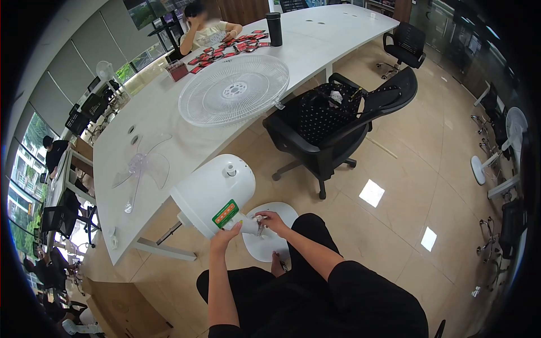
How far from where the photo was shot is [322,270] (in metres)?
0.407

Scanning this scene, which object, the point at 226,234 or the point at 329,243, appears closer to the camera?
the point at 226,234

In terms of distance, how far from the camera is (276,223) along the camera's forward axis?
23.98 inches

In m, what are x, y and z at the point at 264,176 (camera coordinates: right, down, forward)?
(-0.045, 0.030, 1.315)

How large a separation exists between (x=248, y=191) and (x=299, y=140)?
1.517 ft

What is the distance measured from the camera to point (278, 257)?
0.998m

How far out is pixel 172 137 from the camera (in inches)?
23.39

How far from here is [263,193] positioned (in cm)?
124.6

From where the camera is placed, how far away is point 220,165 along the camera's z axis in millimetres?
285

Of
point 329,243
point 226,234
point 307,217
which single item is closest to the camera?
point 226,234

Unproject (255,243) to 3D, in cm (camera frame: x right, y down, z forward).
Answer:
(-9.9, 46.8, 106.7)

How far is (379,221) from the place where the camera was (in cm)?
107.3

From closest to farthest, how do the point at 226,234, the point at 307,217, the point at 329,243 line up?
the point at 226,234, the point at 329,243, the point at 307,217

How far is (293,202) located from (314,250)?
0.747 m

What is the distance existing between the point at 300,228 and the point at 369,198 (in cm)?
76.7

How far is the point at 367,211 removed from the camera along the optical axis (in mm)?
1114

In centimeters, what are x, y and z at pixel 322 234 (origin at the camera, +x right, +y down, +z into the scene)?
(21.5, 25.6, 66.0)

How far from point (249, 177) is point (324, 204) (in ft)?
3.197

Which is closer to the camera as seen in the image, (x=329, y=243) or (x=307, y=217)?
(x=329, y=243)

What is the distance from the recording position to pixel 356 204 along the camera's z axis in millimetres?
1150

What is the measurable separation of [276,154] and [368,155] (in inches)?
30.78

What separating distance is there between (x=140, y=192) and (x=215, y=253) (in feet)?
1.337
